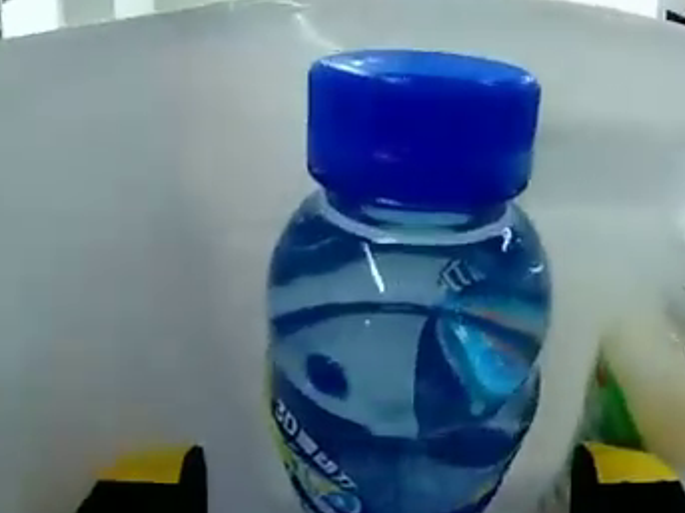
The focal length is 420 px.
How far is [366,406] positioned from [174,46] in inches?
4.52

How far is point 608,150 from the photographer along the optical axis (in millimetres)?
121

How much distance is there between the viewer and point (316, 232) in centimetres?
7.2

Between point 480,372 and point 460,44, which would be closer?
point 480,372

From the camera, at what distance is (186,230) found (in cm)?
12.7

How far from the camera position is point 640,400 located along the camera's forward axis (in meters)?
0.085

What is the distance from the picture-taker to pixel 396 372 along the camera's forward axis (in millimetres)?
69

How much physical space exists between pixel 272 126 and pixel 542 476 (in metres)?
0.208

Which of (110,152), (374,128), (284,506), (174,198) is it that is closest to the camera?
(374,128)

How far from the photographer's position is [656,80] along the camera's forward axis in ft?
0.349

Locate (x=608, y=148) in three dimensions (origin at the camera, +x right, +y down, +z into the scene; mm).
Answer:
(90, -37, 120)

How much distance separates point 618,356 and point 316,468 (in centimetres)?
8.5

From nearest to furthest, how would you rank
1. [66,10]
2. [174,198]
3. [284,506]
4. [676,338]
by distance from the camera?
1. [676,338]
2. [174,198]
3. [284,506]
4. [66,10]

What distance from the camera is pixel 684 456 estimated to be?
0.077 m

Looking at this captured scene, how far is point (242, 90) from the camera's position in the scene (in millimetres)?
124

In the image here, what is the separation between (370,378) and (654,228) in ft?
0.425

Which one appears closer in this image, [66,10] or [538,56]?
[538,56]

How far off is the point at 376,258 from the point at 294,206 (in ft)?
0.262

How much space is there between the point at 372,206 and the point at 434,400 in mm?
36

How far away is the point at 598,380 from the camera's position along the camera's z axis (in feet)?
0.345

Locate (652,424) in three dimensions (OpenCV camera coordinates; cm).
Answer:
(8.0, 4.5, 8.2)

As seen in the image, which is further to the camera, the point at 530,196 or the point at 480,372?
the point at 530,196

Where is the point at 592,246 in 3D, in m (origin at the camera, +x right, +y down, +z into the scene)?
(0.091, -0.003, 0.135)
